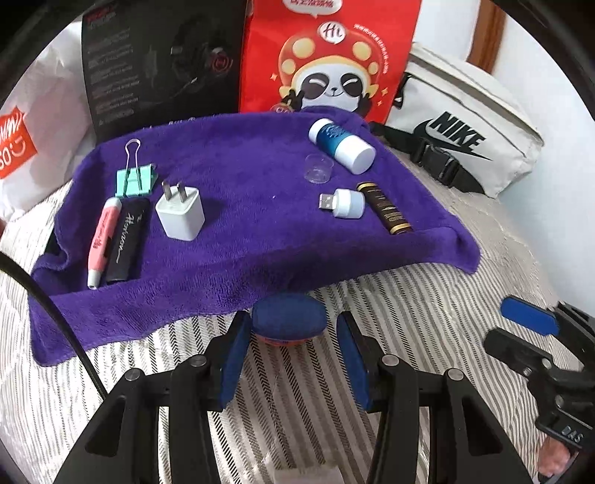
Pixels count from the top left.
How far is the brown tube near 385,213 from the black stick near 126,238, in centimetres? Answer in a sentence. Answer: Between the brown tube near 385,213 and the black stick near 126,238, the distance is 20.8 cm.
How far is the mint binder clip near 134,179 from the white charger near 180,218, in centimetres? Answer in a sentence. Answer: Between the mint binder clip near 134,179 and the white charger near 180,218, the distance is 9.4 cm.
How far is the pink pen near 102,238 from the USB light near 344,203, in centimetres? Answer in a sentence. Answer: Between the pink pen near 102,238 and the USB light near 344,203, the distance is 19.1 cm.
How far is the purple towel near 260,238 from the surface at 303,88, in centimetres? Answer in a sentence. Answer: Between the purple towel near 260,238 and the surface at 303,88, the distance is 21.5 cm.
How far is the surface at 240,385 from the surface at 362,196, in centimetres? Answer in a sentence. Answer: Between the surface at 240,385 and the surface at 362,196, the distance is 15.9 cm.
